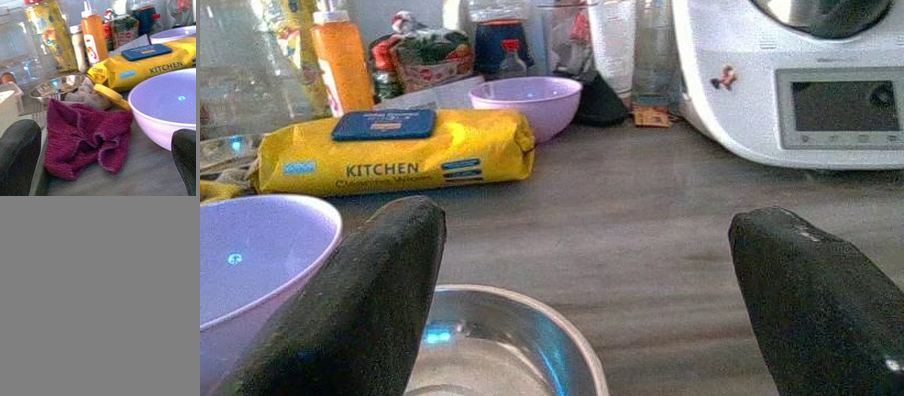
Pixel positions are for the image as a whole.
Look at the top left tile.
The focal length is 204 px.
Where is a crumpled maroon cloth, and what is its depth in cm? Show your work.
Pixel: (85, 137)
Edges: (47, 137), (128, 150)
Size in pixels = sqrt((128 - 47)^2 + (150 - 137)^2) = 82 px
True size ≈ 10.0 cm
Distance = focal length * true size / size in pixels = 204 * 10.0 / 82 = 24.9 cm
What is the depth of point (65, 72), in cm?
63.8
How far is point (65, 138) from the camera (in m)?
0.24
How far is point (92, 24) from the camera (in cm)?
47.3
